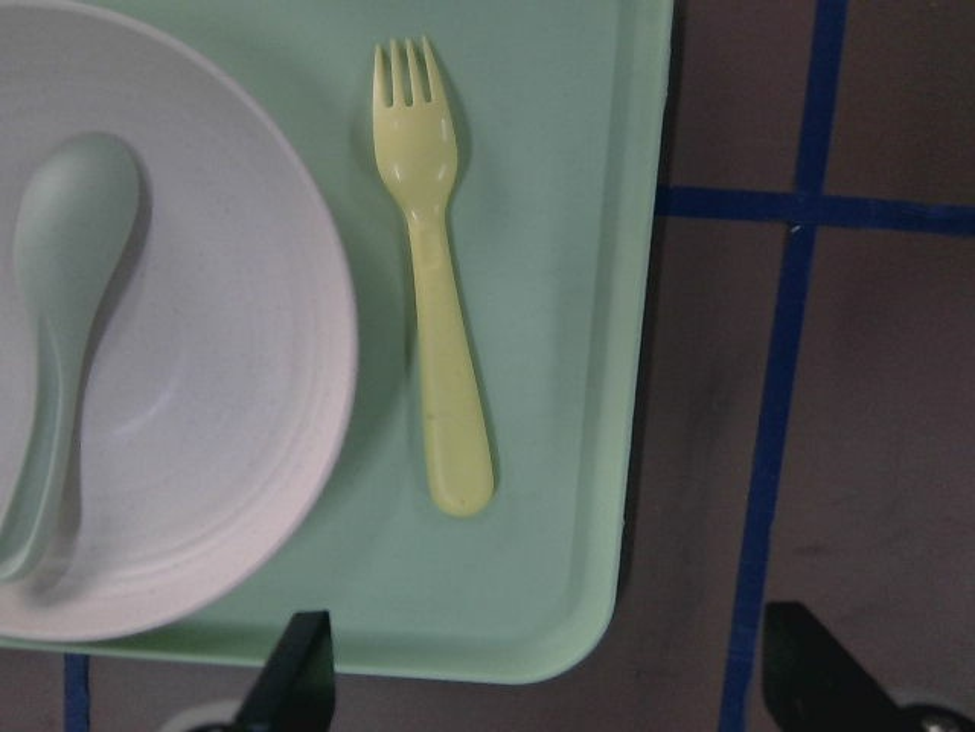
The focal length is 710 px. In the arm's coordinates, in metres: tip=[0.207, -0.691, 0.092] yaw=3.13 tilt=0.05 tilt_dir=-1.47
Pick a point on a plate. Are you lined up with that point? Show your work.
Plate: pixel (218, 403)
Going straight down, the gripper lands at: (528, 521)
Error right in the image ≈ -0.105 m
Error up in the image ≈ 0.045 m
Image right, in the arm's axes = (cos(yaw), sin(yaw)) = (cos(3.13), sin(3.13)) = (-1.000, 0.012)
Image up, in the arm's axes = (-sin(yaw), cos(yaw)) = (-0.012, -1.000)
Move = error right * image right + error up * image up = -0.105 * (-1.000, 0.012) + 0.045 * (-0.012, -1.000) = (0.104, -0.046) m
New position = tip + move = (0.207, -0.691) + (0.104, -0.046) = (0.311, -0.737) m
Distance to move = sqrt(0.104^2 + (-0.046)^2) = 0.114 m
Lined up (within 0.02 m)? 0.114 >= 0.02, so no
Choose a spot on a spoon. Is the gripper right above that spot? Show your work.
Spoon: pixel (76, 220)
Going straight down, the gripper lands at: (528, 521)
Error right in the image ≈ -0.139 m
Error up in the image ≈ 0.104 m
Image right, in the arm's axes = (cos(yaw), sin(yaw)) = (cos(3.13), sin(3.13)) = (-1.000, 0.012)
Image up, in the arm's axes = (-sin(yaw), cos(yaw)) = (-0.012, -1.000)
Move = error right * image right + error up * image up = -0.139 * (-1.000, 0.012) + 0.104 * (-0.012, -1.000) = (0.138, -0.106) m
New position = tip + move = (0.207, -0.691) + (0.138, -0.106) = (0.345, -0.797) m
Distance to move = sqrt(0.138^2 + (-0.106)^2) = 0.174 m
Lined up (within 0.02 m)? 0.174 >= 0.02, so no
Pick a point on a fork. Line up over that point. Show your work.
Fork: pixel (415, 141)
Going straight down, the gripper lands at: (528, 521)
Error right in the image ≈ -0.034 m
Error up in the image ≈ 0.128 m
Image right, in the arm's axes = (cos(yaw), sin(yaw)) = (cos(3.13), sin(3.13)) = (-1.000, 0.012)
Image up, in the arm's axes = (-sin(yaw), cos(yaw)) = (-0.012, -1.000)
Move = error right * image right + error up * image up = -0.034 * (-1.000, 0.012) + 0.128 * (-0.012, -1.000) = (0.032, -0.128) m
New position = tip + move = (0.207, -0.691) + (0.032, -0.128) = (0.239, -0.819) m
Distance to move = sqrt(0.032^2 + (-0.128)^2) = 0.132 m
Lined up before moving (within 0.02 m)? 0.132 >= 0.02, so no
